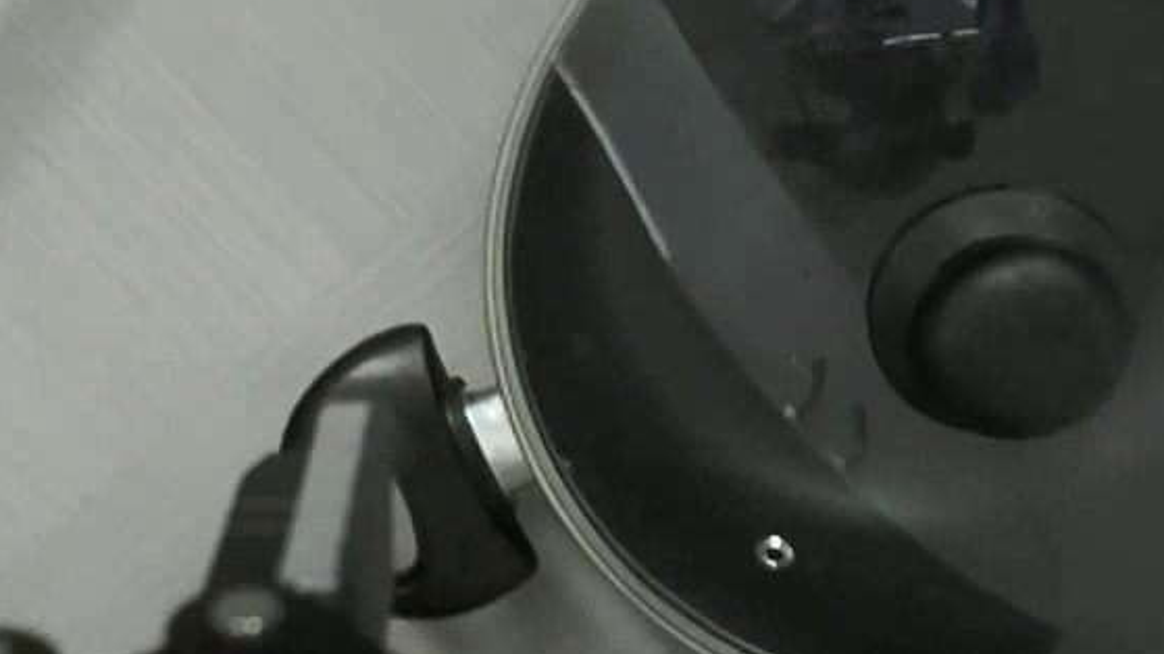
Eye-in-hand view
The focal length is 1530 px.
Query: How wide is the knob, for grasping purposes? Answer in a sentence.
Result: I'd estimate 0.059 m.
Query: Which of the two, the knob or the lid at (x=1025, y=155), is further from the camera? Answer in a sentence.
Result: The lid is deeper.
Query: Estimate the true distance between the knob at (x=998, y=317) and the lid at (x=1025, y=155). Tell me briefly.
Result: Straight line: 0.084 m.
